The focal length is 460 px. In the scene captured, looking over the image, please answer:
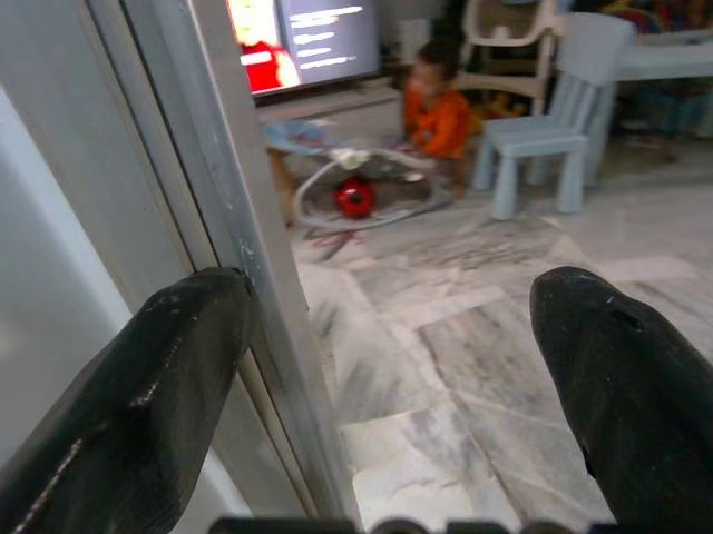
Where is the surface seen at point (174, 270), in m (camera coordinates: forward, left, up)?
(0.098, 0.040, -0.001)

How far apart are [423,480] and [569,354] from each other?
0.90 metres

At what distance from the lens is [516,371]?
3.477ft

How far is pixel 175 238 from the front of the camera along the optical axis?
96mm

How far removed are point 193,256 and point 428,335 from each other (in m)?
1.11

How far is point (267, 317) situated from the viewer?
10.2cm

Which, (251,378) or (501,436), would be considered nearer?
(251,378)

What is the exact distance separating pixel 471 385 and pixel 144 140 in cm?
104.3

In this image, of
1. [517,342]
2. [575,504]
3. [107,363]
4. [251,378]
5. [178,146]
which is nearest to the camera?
[107,363]

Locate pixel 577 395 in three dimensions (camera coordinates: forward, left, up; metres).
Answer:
(0.081, -0.039, -0.023)

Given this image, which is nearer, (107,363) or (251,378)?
(107,363)

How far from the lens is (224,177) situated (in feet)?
0.29

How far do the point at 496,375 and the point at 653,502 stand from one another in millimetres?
1053

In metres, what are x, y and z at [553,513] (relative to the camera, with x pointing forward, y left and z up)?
(0.822, -0.350, -0.453)

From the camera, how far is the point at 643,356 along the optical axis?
66mm

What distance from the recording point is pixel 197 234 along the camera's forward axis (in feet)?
0.32

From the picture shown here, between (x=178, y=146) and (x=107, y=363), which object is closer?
(x=107, y=363)

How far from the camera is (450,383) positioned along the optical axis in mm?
1051

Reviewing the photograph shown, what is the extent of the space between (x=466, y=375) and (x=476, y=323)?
0.574 ft

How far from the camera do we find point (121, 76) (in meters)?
0.08

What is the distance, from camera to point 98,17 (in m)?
0.08

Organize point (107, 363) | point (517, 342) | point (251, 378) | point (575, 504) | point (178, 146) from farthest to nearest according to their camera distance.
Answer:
point (517, 342)
point (575, 504)
point (251, 378)
point (178, 146)
point (107, 363)

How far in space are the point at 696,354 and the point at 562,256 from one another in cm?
144.6
